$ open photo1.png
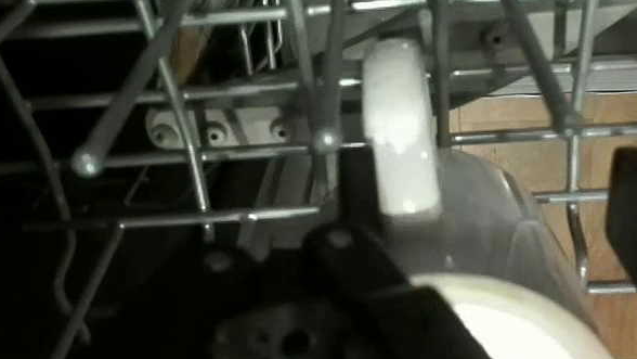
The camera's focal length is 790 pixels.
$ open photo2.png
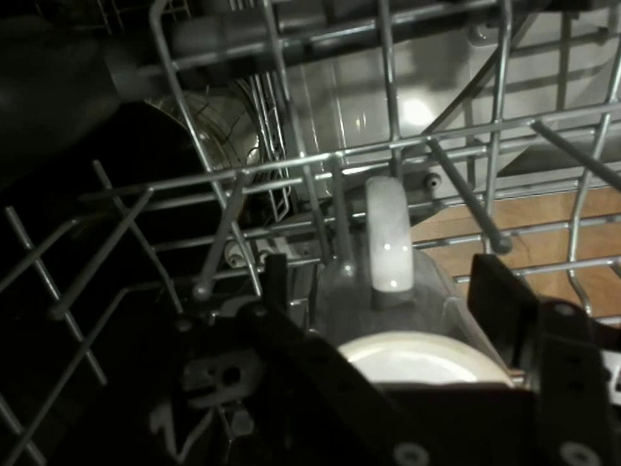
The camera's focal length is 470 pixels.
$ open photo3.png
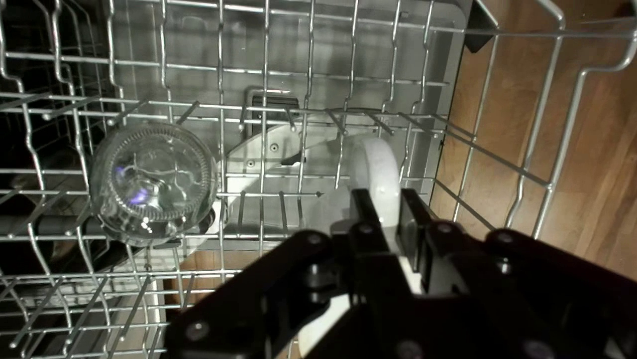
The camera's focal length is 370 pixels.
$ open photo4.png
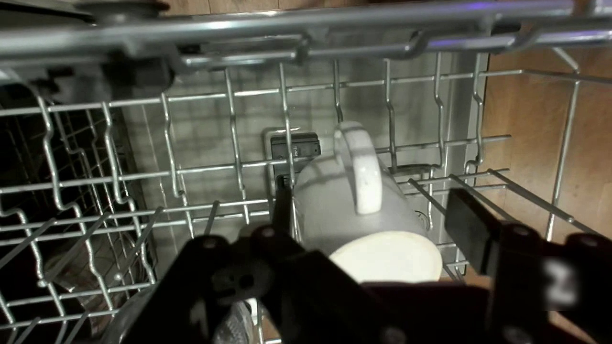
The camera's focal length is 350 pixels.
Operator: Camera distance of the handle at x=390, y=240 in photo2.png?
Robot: 15.8 cm
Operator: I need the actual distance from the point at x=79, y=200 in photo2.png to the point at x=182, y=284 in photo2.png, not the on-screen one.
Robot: 7.2 cm
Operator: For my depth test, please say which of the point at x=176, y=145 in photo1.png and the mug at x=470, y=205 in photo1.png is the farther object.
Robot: the point at x=176, y=145 in photo1.png
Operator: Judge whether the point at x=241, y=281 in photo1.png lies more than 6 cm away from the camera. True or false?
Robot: true
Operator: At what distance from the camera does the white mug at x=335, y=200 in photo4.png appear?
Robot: 21.7 cm
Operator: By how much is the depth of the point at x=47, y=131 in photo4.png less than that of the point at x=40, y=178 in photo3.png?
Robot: 9.4 cm
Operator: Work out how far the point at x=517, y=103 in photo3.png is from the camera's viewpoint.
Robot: 102.8 cm
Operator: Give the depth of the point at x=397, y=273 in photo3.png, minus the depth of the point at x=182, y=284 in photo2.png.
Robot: -16.1 cm
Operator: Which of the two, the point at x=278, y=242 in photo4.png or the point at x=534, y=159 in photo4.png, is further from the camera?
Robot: the point at x=534, y=159 in photo4.png
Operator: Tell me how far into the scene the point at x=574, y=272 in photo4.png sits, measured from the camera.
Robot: 9.3 cm
